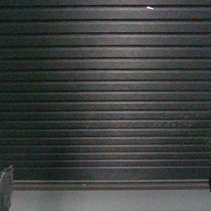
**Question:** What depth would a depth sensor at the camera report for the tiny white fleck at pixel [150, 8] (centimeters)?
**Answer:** 40.7

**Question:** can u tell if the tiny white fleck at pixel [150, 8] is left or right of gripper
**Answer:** right

